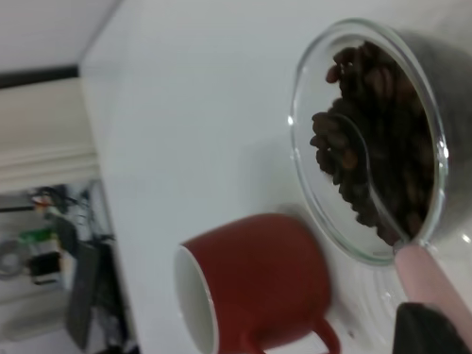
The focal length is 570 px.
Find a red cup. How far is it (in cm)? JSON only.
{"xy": [256, 295], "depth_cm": 35.6}
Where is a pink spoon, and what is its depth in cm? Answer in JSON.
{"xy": [441, 295], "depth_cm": 12.8}
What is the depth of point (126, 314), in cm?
143.9
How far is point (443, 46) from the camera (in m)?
0.192
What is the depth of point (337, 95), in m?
0.232
